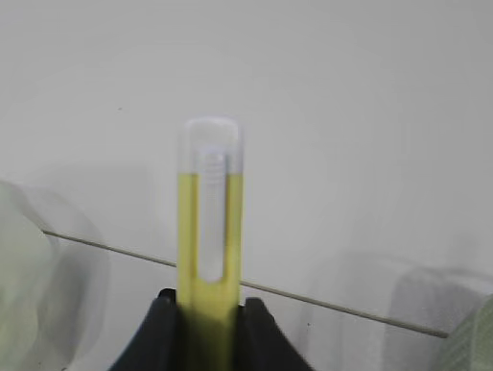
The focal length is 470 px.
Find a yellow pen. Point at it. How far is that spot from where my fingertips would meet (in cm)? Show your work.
Where the fingertips would meet: pixel (204, 310), depth ~ 12.1 cm
Yellow pen: pixel (210, 186), depth ~ 10.7 cm
Ahead = object depth - fingertip depth = 10.7 - 12.1 = -1.4 cm
Right of the fingertips ~ 0.2 cm
Down from the fingertips ~ -3.1 cm
Total distance = sqrt(ahead**2 + right**2 + down**2) = sqrt((-1.4)**2 + 0.2**2 + (-3.1)**2) = 3.4 cm
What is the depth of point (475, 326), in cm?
30.9
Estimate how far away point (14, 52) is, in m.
0.56
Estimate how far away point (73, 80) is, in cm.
54.4
